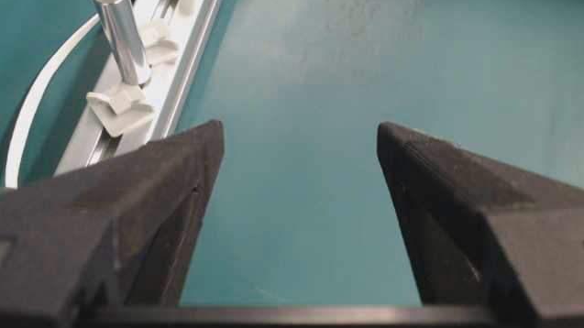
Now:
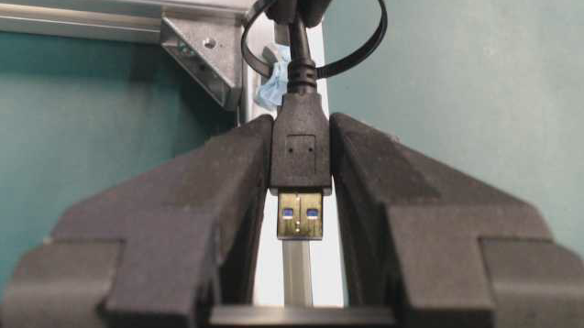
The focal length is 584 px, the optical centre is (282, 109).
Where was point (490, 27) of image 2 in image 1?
out of view
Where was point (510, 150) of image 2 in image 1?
out of view
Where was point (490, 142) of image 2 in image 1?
out of view
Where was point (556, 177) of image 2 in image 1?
out of view
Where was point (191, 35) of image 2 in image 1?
out of view
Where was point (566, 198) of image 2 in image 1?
out of view
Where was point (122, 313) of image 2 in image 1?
on the gripper
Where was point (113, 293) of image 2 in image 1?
on the gripper
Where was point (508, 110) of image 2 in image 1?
out of view
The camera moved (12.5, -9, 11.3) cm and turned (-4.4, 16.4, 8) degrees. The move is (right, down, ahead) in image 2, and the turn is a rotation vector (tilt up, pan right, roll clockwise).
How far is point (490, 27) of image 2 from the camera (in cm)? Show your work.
Match in image 1: out of view, so can't triangulate
Depth by eye: about 27.1 cm
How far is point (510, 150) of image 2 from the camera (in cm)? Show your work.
Match in image 1: out of view, so can't triangulate
Depth by eye: about 24.2 cm
